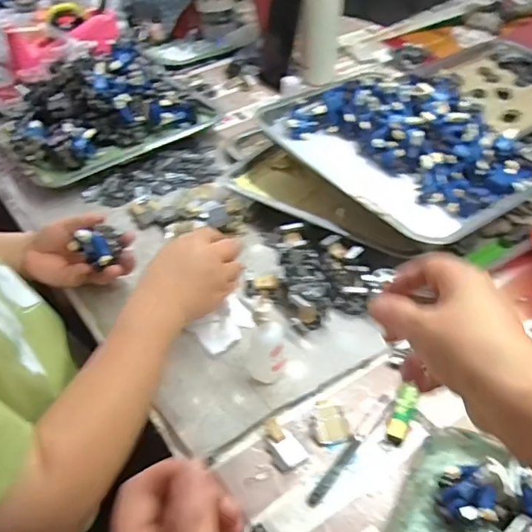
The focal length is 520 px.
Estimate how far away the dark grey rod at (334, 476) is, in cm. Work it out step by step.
Opposite edges: (359, 438), (309, 506)
True size ≈ 7.7 cm
Size in pixels = √((359 − 309)² + (506 − 438)²) = 84 px
Depth = focal length × true size / size in pixels = 520 × 7.7 / 84 = 47.7 cm
